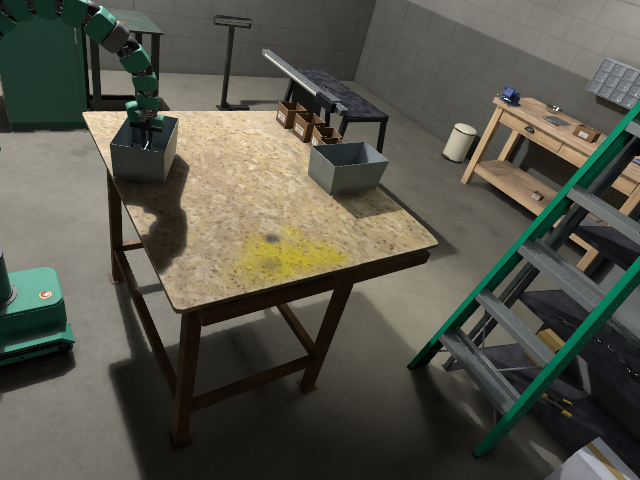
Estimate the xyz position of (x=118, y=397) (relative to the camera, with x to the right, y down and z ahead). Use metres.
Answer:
(-0.860, 0.672, 1.879)

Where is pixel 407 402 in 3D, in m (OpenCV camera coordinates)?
(0.440, 0.817, 2.213)

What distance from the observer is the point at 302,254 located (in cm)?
147.4

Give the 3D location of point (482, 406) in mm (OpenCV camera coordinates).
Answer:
(851, 872, 2306)

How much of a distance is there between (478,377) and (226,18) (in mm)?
3625

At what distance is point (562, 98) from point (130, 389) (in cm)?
427.9

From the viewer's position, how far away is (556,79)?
13.562 ft

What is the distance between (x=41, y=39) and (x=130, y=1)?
1645mm

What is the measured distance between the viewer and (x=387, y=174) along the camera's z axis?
4235 millimetres

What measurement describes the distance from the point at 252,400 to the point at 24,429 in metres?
0.89

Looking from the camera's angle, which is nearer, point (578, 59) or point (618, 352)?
point (618, 352)

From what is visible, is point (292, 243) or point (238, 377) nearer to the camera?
point (292, 243)

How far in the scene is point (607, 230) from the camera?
204.3cm

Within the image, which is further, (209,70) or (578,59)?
(209,70)

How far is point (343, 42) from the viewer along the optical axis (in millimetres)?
5937

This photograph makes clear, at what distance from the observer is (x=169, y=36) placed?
4.72 m

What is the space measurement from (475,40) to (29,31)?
13.490 feet

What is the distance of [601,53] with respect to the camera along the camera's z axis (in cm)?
379.7

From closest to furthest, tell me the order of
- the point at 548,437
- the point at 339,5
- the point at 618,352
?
the point at 618,352 < the point at 548,437 < the point at 339,5

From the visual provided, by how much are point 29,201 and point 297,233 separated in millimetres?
2078

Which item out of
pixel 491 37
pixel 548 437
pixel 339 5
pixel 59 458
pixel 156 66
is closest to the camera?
pixel 59 458

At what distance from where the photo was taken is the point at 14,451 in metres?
1.62

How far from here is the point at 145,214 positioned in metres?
1.44
